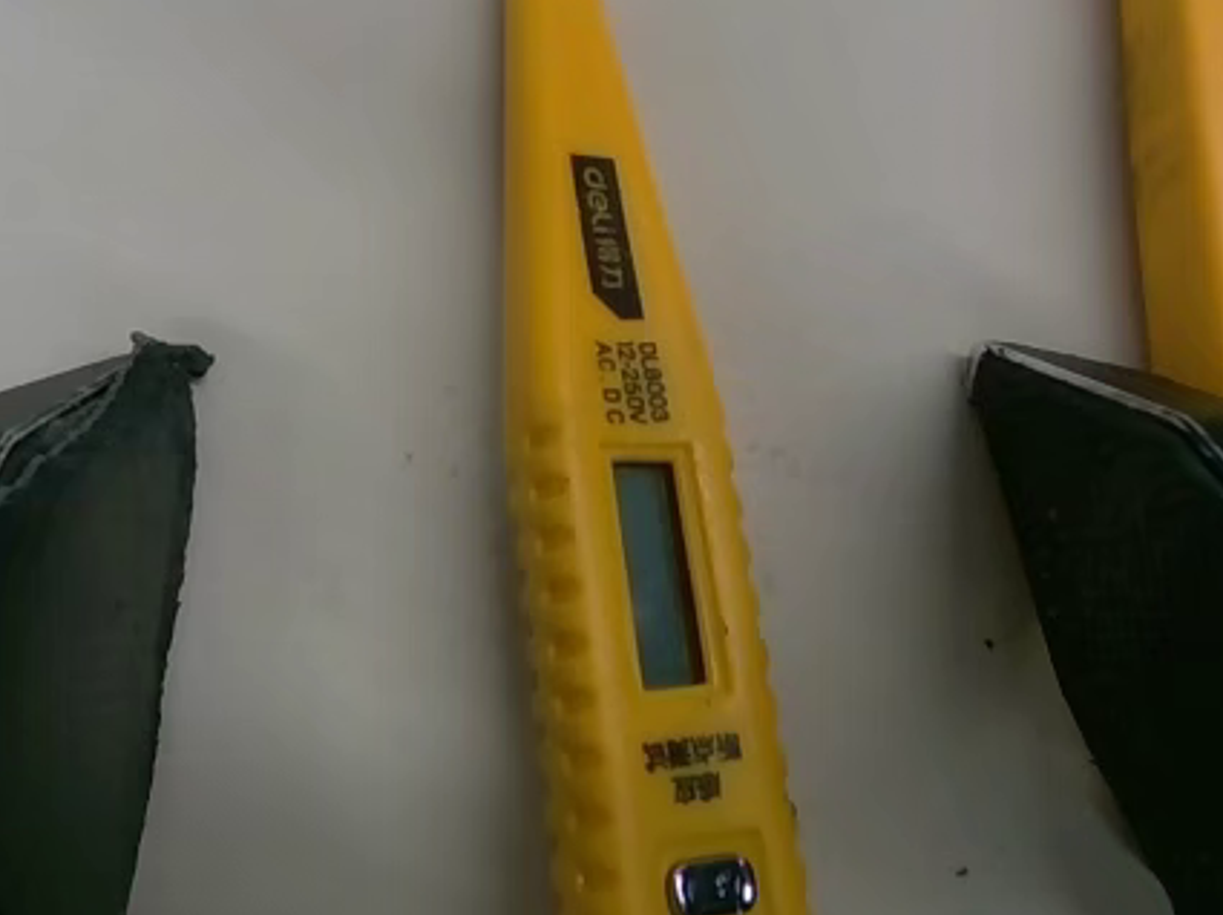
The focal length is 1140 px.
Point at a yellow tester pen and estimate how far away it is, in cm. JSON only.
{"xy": [680, 879], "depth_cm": 7.6}
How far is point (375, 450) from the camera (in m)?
0.096
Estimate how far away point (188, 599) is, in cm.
9.1
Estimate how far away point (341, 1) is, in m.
0.110
